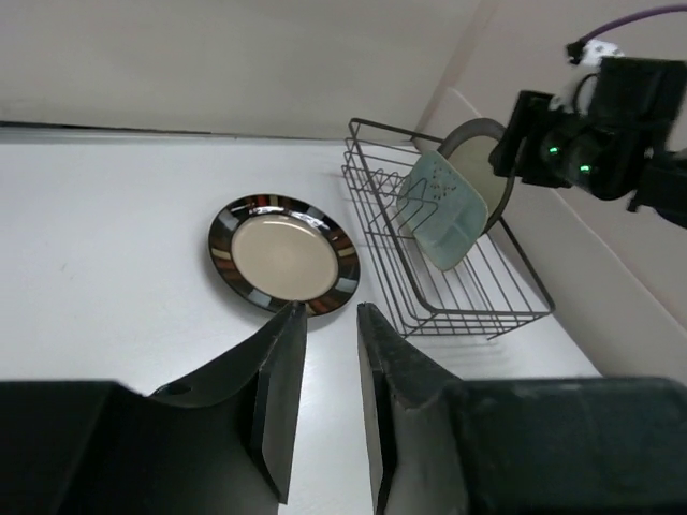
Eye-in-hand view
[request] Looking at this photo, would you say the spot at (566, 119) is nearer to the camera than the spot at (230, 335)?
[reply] Yes.
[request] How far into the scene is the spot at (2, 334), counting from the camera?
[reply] 40.3cm.
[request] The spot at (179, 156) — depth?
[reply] 65.7cm.
